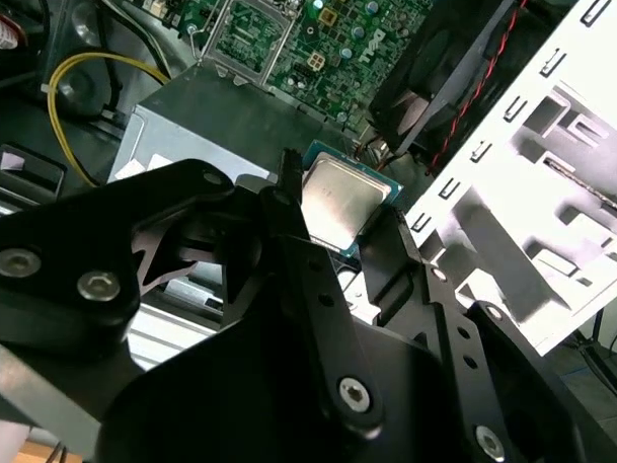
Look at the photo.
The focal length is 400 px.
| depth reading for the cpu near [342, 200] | 5.8 inches |
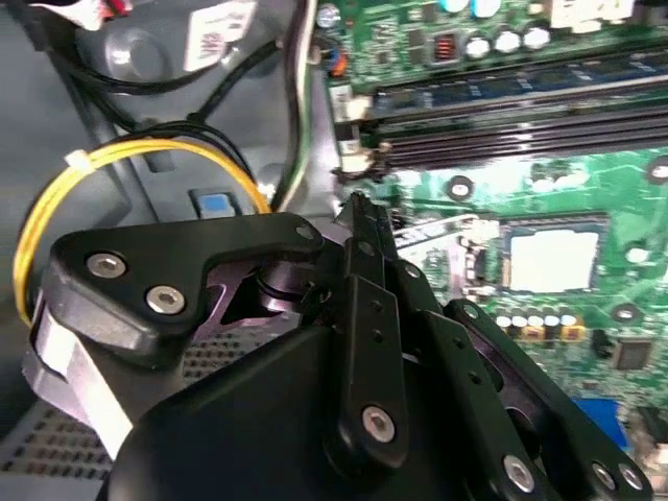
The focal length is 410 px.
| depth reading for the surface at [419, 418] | 3.1 inches |
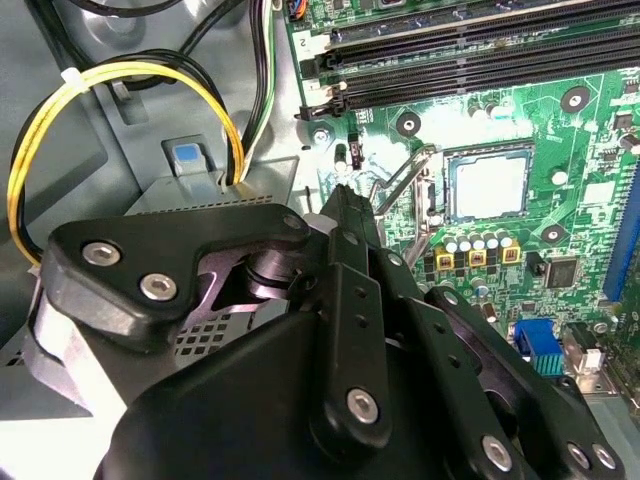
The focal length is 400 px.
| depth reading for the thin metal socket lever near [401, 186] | 8.3 inches |
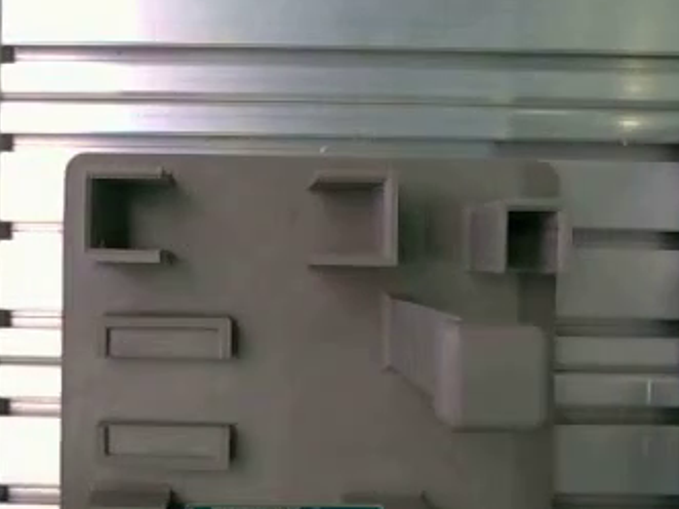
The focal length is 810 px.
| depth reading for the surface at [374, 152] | 14.6 inches |
